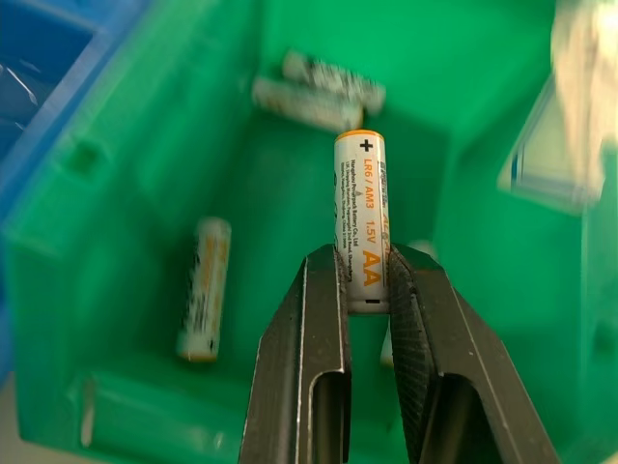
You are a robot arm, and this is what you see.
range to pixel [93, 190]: 3.5 inches
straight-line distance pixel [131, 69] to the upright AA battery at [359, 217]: 2.7 inches
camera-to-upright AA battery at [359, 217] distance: 3.7 inches
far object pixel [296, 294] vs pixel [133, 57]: pixel [133, 57]
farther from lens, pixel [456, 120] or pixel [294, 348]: pixel [456, 120]
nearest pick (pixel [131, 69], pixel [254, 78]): pixel [131, 69]
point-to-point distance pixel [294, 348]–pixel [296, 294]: 0.5 inches
